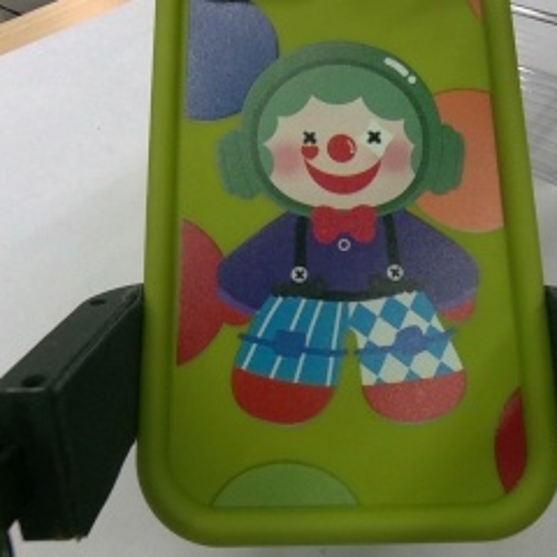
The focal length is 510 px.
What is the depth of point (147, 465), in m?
0.083
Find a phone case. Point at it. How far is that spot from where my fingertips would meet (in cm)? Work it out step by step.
Where the fingertips would meet: at (342, 312), depth ≈ 11.4 cm
Phone case: at (349, 416), depth ≈ 8.5 cm
Forward = object depth - fingertip depth = 8.5 - 11.4 = -2.9 cm
Right of the fingertips ≈ -0.1 cm
Down from the fingertips ≈ 1.6 cm
Total distance = sqrt(forward^2 + right^2 + down^2) = sqrt((-2.9)^2 + (-0.1)^2 + 1.6^2) = 3.3 cm
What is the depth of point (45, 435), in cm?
6.0
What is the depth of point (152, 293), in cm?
8.7
